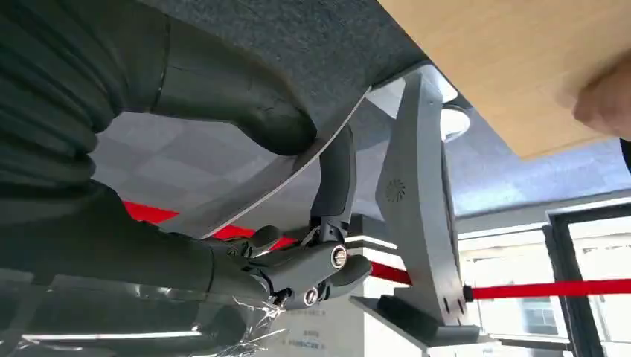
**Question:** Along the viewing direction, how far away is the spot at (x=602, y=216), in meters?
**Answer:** 2.678 meters.

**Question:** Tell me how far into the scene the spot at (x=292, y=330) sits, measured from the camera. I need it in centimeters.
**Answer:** 347.3 centimeters.

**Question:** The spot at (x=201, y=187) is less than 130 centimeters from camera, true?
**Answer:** No.

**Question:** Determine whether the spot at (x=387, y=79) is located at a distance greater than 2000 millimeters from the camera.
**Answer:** No.

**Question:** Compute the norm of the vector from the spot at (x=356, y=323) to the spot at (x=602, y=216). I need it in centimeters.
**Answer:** 229.4 centimeters.

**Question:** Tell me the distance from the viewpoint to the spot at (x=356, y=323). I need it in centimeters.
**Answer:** 297.0 centimeters.

